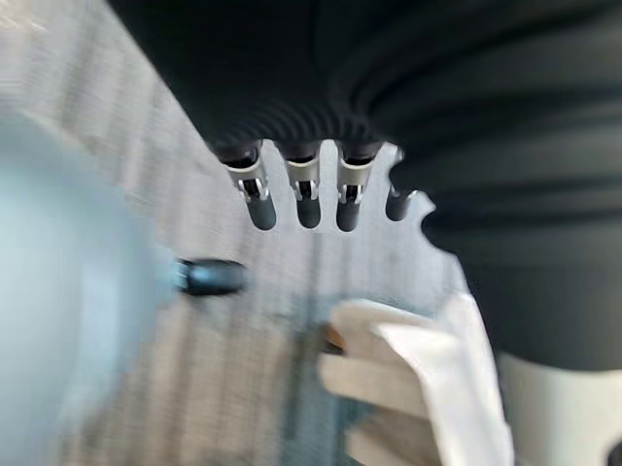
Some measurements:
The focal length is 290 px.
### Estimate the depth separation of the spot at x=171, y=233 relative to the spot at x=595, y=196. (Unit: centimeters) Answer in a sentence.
The range offset of the spot at x=171, y=233 beyond the spot at x=595, y=196 is 47.6 cm.

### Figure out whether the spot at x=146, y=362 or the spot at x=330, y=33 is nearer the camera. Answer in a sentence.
Of the spot at x=330, y=33 and the spot at x=146, y=362, the one in front from the camera's view is the spot at x=330, y=33.

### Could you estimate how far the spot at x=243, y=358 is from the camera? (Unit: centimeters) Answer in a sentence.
The distance between the lens and the spot at x=243, y=358 is 53.9 cm.

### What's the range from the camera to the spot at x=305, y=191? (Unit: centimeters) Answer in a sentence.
Seen from the camera, the spot at x=305, y=191 lies at a depth of 16.2 cm.

